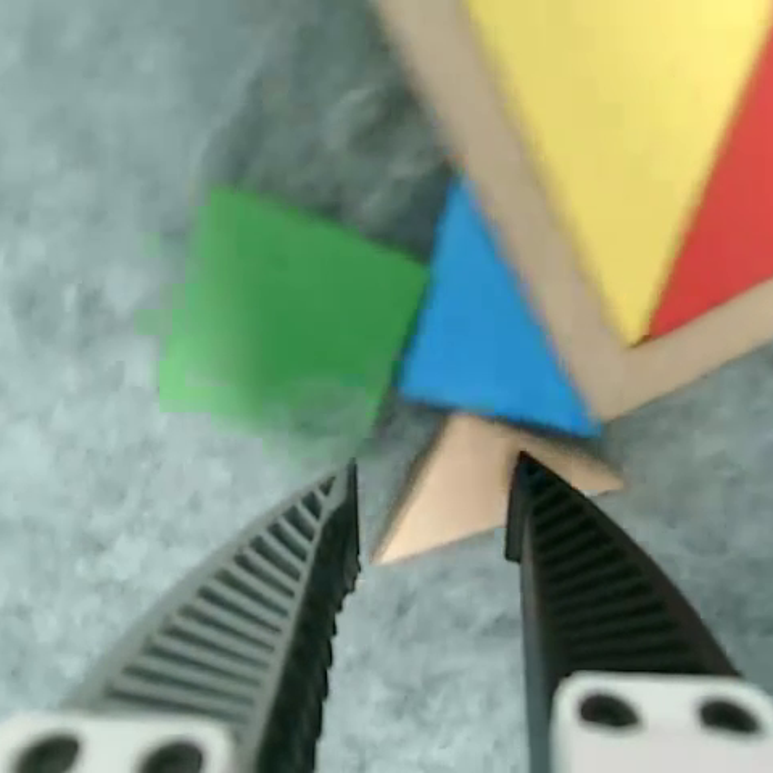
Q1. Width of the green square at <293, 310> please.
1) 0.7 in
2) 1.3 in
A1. 2)

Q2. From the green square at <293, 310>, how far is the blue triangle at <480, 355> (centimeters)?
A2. 2.8 cm.

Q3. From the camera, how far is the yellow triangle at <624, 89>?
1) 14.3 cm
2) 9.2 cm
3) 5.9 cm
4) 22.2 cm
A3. 2)

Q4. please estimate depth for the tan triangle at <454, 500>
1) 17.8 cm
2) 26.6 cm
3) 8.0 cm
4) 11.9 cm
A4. 4)

